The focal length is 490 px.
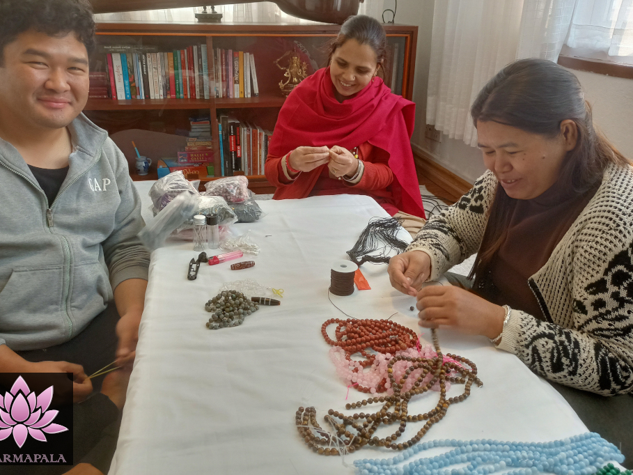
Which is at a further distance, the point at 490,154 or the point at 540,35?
the point at 540,35

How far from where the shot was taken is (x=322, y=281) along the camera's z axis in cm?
108

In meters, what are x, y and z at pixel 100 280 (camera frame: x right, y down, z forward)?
(-0.49, 0.10, 1.11)

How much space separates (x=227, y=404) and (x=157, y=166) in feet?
7.66

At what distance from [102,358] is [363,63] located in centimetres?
127

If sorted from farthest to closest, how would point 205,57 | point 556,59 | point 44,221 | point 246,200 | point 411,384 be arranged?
point 205,57, point 556,59, point 246,200, point 44,221, point 411,384

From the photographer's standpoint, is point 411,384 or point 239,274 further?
point 239,274

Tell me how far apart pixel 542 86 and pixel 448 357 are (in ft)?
1.72

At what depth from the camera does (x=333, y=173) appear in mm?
1753

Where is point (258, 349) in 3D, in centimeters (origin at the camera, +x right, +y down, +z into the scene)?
(-10, 19, 86)

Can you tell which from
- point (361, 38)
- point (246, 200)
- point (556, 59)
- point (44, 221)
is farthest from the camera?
point (556, 59)

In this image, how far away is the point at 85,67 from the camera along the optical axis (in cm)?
104

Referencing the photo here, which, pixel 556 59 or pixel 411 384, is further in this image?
pixel 556 59

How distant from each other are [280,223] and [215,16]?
1.89 metres

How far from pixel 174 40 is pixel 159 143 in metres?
0.57

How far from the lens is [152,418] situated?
0.70m

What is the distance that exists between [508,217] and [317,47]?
204cm

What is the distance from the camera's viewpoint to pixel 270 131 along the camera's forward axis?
2997 mm

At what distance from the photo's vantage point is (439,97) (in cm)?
295

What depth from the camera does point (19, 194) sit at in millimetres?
971

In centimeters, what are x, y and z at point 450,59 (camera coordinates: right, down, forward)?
(76, -101, 281)

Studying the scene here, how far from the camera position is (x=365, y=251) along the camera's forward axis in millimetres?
1208

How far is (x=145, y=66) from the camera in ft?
8.90
